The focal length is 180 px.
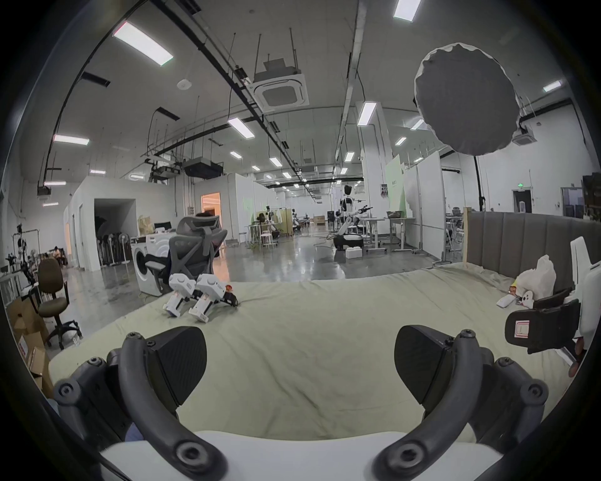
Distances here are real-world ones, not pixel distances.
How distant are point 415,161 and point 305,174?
4.84 m

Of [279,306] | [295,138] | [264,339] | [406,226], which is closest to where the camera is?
[264,339]

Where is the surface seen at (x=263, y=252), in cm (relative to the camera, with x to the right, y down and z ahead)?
(-104.1, 32.6, 484.9)

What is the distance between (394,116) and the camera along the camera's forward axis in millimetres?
5000

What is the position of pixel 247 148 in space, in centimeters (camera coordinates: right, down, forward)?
(-226.9, -392.4, 662.5)

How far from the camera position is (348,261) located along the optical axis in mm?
3209

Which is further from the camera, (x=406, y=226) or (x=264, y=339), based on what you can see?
(x=406, y=226)

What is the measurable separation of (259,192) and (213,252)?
6.30 meters

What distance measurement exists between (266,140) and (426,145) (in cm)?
673.2

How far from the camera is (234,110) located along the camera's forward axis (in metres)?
3.92

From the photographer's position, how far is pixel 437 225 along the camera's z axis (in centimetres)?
233.2

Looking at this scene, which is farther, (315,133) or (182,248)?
(315,133)

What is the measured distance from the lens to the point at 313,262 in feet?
11.31

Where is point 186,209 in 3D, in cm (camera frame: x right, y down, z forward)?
(-478.9, -130.5, 636.8)

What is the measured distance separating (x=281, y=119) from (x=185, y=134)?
143.76 inches

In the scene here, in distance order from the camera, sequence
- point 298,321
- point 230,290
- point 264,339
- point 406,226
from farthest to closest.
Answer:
point 406,226 > point 230,290 > point 298,321 > point 264,339

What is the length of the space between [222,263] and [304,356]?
13.503 feet

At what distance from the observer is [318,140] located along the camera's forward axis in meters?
6.71

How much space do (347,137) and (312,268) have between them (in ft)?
18.65

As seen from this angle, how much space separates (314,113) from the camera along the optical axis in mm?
5334

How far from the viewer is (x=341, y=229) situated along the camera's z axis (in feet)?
13.42

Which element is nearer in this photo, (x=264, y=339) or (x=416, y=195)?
(x=264, y=339)

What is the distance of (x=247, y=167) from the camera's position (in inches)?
282.18
